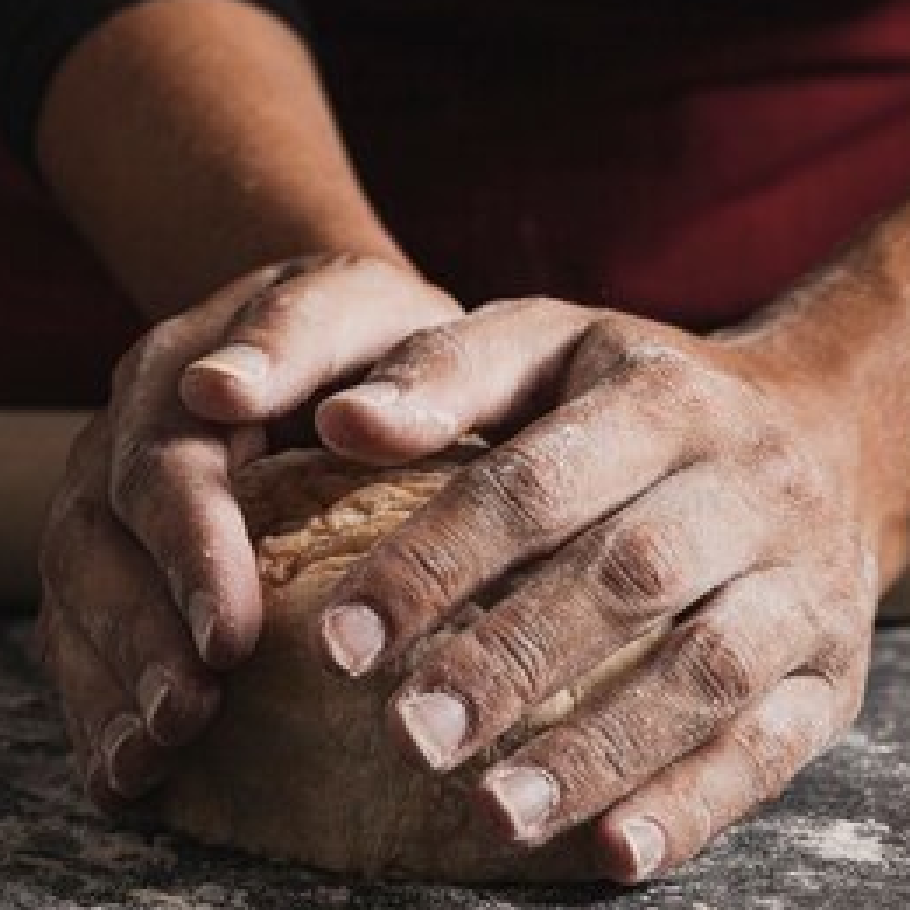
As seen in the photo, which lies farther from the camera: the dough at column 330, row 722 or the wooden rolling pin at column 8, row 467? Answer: The wooden rolling pin.
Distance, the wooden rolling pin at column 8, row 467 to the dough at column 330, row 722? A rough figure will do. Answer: 21 cm.
